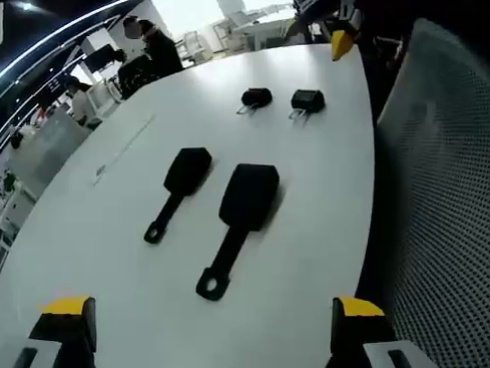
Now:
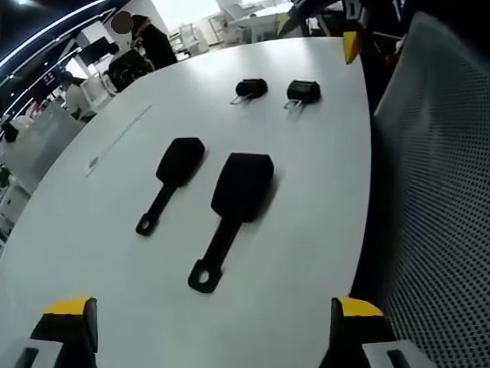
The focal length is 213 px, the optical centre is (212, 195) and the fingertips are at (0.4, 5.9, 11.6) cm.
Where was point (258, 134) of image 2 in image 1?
[263, 143]
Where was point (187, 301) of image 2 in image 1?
[194, 308]
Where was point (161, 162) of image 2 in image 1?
[168, 172]
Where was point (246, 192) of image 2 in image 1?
[253, 202]
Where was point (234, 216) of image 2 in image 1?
[242, 225]
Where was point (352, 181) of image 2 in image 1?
[356, 190]
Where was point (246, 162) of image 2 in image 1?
[252, 173]
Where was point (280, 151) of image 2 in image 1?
[286, 161]
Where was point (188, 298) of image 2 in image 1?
[195, 305]
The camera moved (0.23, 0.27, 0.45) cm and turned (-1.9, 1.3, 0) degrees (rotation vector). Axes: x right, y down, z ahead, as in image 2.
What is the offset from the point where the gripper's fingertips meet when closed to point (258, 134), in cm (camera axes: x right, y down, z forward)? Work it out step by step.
Match in image 1: (263, 143)
Lens distortion: small
With the camera's turn undone = (263, 143) rotated by (1.9, -1.3, 0) degrees = (258, 136)
Disparity in y = 136 − 134 = 2 px, too small to triangulate
Depth ≈ 28.5 cm
Right of the camera ≈ 6.4 cm
Down from the camera ≈ -8.5 cm
From the fingertips = (right, down, depth) − fingertips = (6.4, -8.5, 28.5) − (0.4, 5.9, 11.6) = (6.0, -14.4, 16.9) cm
Between the fingers? no
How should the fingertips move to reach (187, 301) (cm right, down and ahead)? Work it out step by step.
Match in image 1: (194, 308)
Lens distortion: too large to triangulate
Depth ≈ 18.4 cm
Right of the camera ≈ -2.3 cm
Down from the camera ≈ 10.1 cm
From the fingertips = (right, down, depth) − fingertips = (-2.3, 10.1, 18.4) − (0.4, 5.9, 11.6) = (-2.7, 4.2, 6.8) cm
Between the fingers? no
